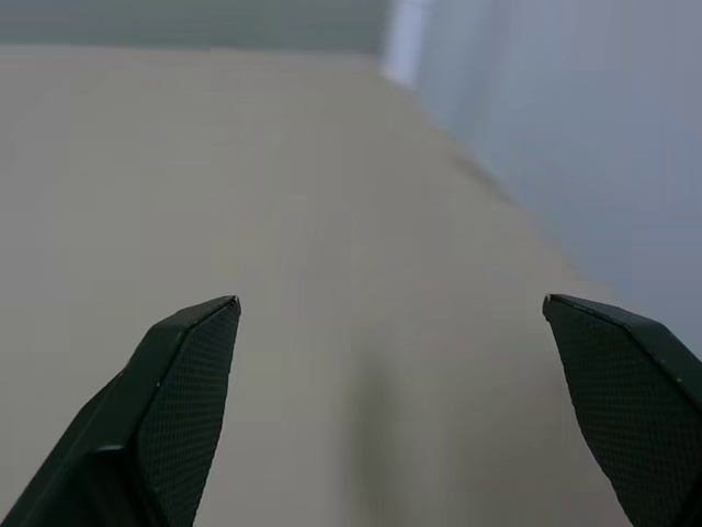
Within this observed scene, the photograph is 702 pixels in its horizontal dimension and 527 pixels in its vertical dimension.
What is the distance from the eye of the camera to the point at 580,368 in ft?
0.287

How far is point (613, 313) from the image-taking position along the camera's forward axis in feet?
0.264

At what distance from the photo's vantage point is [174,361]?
0.221 feet

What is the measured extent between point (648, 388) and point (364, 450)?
0.392ft

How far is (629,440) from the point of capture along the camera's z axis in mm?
72

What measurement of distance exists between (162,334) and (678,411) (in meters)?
0.080

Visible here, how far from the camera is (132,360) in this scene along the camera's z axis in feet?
0.226

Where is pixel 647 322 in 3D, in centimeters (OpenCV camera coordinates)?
(5.4, 1.0, 7.6)

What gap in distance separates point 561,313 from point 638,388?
0.028 meters

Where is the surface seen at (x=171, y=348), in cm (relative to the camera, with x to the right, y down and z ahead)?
(-2.8, 1.4, 6.9)

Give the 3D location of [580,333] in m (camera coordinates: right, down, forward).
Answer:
(0.048, 0.014, 0.087)

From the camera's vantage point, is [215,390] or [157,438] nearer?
[157,438]

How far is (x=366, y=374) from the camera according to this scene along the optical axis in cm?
19.5

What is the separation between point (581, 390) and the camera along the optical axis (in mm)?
87

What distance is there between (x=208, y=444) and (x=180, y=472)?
0.48 inches

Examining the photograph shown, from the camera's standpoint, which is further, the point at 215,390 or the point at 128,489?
the point at 215,390

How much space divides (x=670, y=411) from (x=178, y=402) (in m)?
0.074

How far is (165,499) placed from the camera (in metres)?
0.063

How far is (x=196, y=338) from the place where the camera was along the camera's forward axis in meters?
0.076

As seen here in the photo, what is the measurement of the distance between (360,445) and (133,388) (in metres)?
0.123
